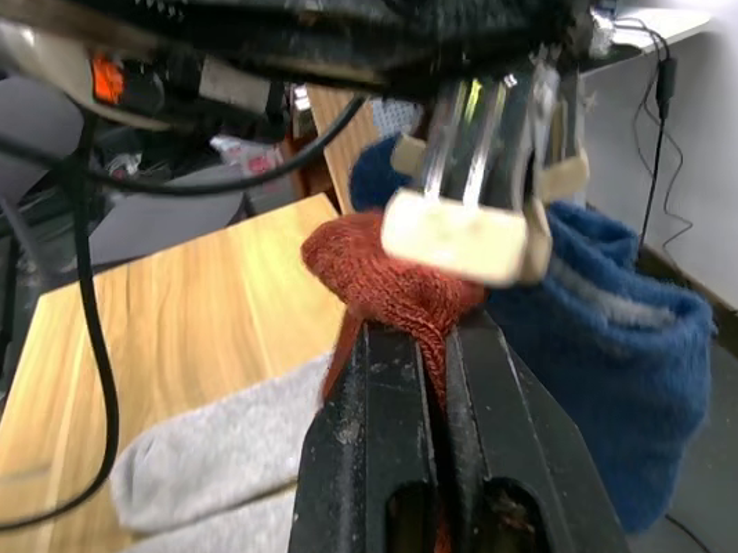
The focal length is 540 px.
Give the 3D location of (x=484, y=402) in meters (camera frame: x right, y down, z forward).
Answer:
(0.014, 0.016, 0.067)

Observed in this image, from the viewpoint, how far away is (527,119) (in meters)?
0.088

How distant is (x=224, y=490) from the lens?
11.21 inches

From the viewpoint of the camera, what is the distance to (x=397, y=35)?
0.088m

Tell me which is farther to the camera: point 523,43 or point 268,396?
point 268,396

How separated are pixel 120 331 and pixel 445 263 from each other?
42.8 cm

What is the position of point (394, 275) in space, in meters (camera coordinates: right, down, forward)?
(0.004, 0.000, 0.081)

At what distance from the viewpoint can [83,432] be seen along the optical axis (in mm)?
363

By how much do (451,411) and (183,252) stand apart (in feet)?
1.645

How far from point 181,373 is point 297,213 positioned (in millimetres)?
209

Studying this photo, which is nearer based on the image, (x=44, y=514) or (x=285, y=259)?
(x=44, y=514)

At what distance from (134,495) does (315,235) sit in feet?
0.858

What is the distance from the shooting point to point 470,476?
6.3 cm

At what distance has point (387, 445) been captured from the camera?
63 millimetres

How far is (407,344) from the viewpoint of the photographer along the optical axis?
2.96 inches

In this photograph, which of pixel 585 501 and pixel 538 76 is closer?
pixel 585 501

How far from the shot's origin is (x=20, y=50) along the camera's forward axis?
11.3cm

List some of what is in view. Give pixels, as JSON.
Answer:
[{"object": "blue sock", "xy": [600, 328]}]
